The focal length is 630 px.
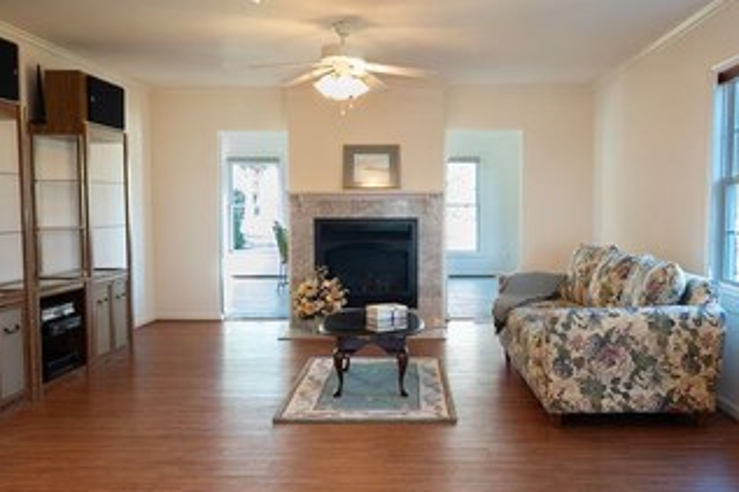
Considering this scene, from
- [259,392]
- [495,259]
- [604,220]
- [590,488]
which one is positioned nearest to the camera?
[590,488]

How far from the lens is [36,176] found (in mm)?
5038

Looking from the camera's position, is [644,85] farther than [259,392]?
Yes

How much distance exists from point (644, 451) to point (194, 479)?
89.8 inches

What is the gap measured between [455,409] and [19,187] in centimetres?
324

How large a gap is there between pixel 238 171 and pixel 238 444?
28.1 feet

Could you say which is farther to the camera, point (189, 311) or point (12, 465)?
point (189, 311)

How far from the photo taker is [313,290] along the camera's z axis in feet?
15.1

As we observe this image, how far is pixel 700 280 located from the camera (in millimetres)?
3751

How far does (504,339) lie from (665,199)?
5.50 feet

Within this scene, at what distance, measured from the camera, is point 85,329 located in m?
5.06

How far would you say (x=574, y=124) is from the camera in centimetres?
692

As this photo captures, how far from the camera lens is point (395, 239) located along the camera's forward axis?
6.78 meters

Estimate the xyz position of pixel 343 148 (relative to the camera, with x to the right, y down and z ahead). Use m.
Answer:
(-0.25, -1.04, 6.81)

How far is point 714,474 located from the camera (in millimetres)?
2933

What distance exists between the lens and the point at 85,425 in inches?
152

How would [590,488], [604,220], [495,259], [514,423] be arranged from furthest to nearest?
[495,259] > [604,220] > [514,423] > [590,488]

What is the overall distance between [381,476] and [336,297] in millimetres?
1822

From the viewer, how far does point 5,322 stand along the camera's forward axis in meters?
4.09

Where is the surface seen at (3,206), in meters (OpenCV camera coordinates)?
(-2.56, -0.27, 4.63)

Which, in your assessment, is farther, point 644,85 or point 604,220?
point 604,220

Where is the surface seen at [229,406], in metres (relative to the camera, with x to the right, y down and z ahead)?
(-0.89, 1.04, 4.14)

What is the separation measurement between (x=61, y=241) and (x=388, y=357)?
2.87m
